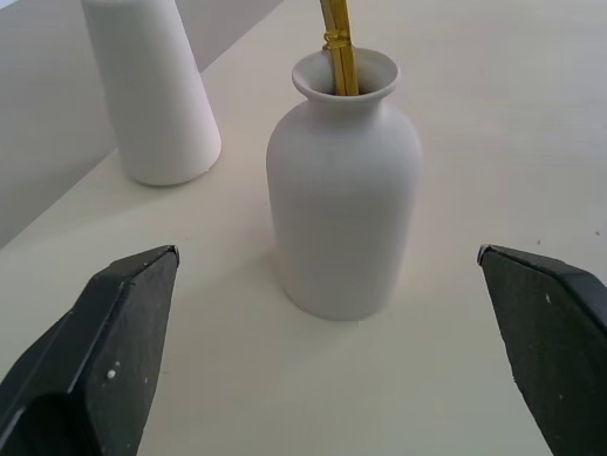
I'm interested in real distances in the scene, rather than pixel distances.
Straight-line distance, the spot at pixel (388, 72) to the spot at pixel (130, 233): 0.220 meters.
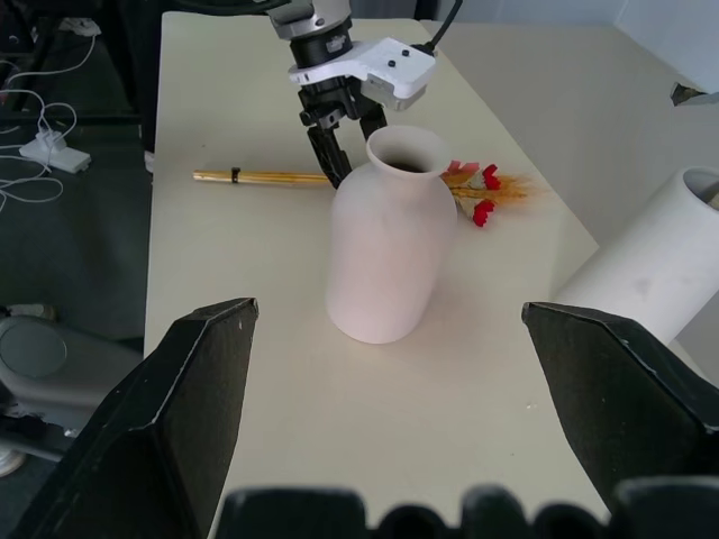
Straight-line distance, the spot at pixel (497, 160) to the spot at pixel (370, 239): 0.305 meters.
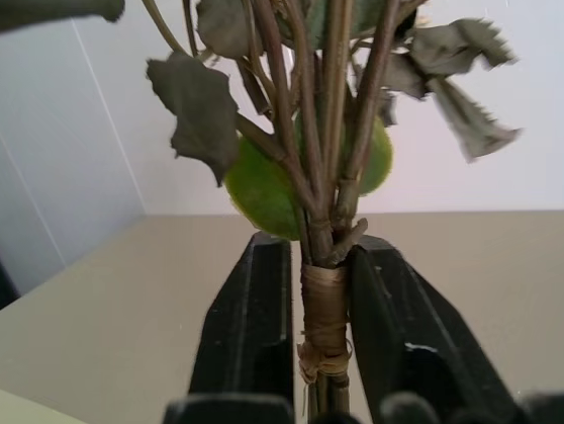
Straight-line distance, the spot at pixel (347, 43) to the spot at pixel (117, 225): 0.918 meters.
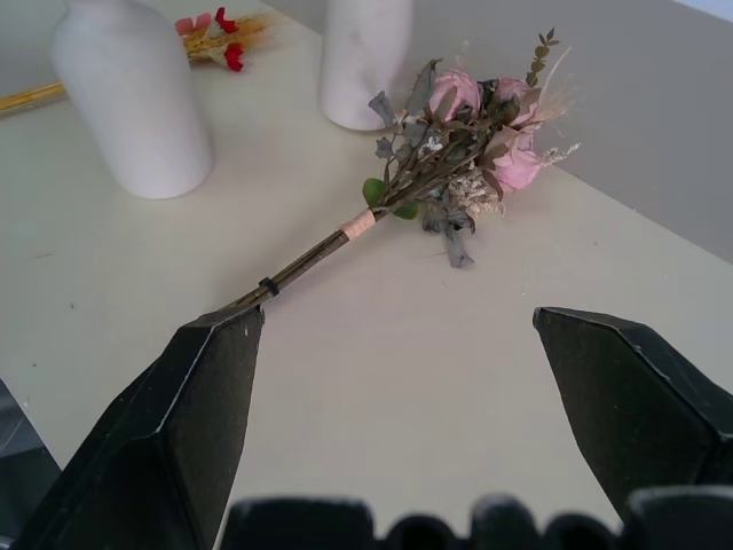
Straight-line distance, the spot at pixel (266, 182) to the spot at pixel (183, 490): 0.319 meters.
